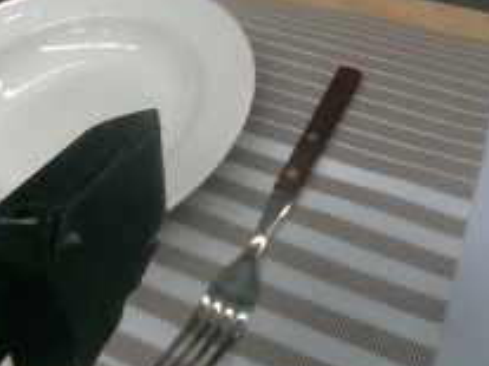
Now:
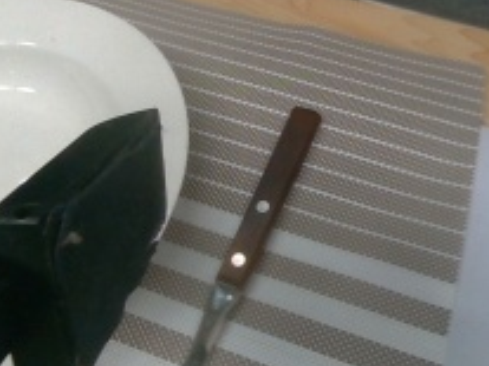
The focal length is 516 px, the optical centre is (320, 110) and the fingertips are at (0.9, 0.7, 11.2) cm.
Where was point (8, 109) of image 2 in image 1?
[117, 64]
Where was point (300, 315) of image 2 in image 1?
[342, 219]
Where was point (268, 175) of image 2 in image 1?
[316, 117]
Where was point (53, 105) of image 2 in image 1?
[151, 61]
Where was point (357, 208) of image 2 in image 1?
[389, 143]
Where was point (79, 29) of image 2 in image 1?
[172, 3]
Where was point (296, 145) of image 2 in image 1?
[341, 95]
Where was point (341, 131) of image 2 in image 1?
[378, 87]
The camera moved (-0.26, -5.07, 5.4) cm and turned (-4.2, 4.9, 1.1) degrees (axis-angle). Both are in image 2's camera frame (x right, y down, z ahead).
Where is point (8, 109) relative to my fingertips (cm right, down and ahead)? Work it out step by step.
Same point in image 1: (117, 64)
Lens distortion: small
Corrected for the turn = (117, 64) rotated by (4.2, -4.9, -1.1) degrees = (61, 28)
Shift in y = 28 − 109 = -81 px
Pixels from centre = 28 − 110 = -82 px
Depth = (focal length × move down − pixels from centre × move ahead) / shift = (516 × (-5.07) − (-82) × 5.4) / (-81) = (-2616.12 − (-442.8)) / (-81) = -2173.32 / (-81) = 26.8 cm
Right of the camera = (x − centre x) × depth / focal length = (8 − 320) × 26.8 / 516 = -16.2 cm
Down from the camera = (y − centre y) × depth / focal length = (109 − 110) × 26.8 / 516 = -0.1 cm
Offset = (right, down, depth) − fingertips = (-16.2, -0.1, 26.8) − (0.9, 0.7, 11.2) = (-17.1, -0.8, 15.6) cm
Between the fingers? no
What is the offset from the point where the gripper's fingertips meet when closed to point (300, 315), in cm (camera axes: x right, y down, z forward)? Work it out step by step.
Same point in image 1: (342, 219)
Lens distortion: small
Corrected for the turn = (342, 219) rotated by (4.2, -4.9, -1.1) degrees = (300, 180)
Shift in y = 180 − 315 = -135 px
Pixels from centre = 180 − 110 = 70 px
Depth = (focal length × move down − pixels from centre × move ahead) / shift = (516 × (-5.07) − 70 × 5.4) / (-135) = (-2616.12 − 378) / (-135) = -2994.12 / (-135) = 22.2 cm
Right of the camera = (x − centre x) × depth / focal length = (300 − 320) × 22.2 / 516 = -0.9 cm
Down from the camera = (y − centre y) × depth / focal length = (315 − 110) × 22.2 / 516 = 8.8 cm
Offset = (right, down, depth) − fingertips = (-0.9, 8.8, 22.2) − (0.9, 0.7, 11.2) = (-1.8, 8.1, 11.0) cm
Between the fingers? no
